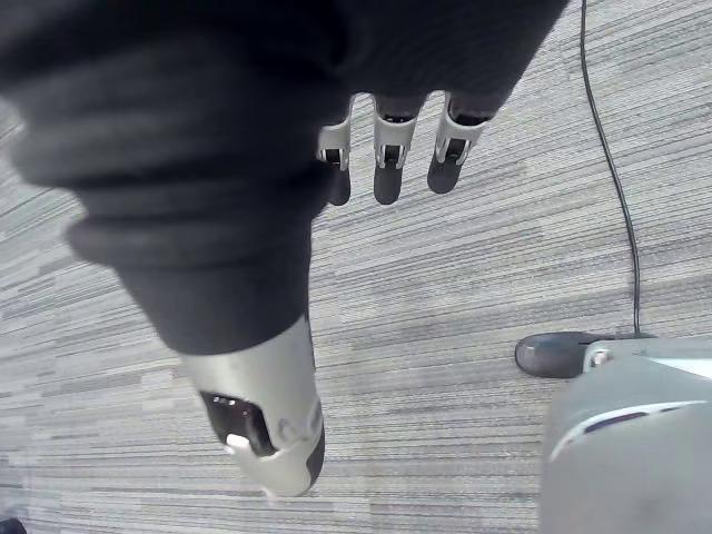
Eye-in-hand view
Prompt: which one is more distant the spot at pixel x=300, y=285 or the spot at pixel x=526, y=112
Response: spot at pixel x=526, y=112

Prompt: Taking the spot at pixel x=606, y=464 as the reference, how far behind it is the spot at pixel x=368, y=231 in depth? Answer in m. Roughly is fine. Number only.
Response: 0.47

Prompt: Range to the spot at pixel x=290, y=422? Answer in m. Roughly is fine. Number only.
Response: 0.08

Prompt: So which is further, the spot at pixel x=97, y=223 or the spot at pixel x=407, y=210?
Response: spot at pixel x=407, y=210

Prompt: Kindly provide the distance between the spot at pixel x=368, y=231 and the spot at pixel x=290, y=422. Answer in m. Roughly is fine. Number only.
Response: 0.57

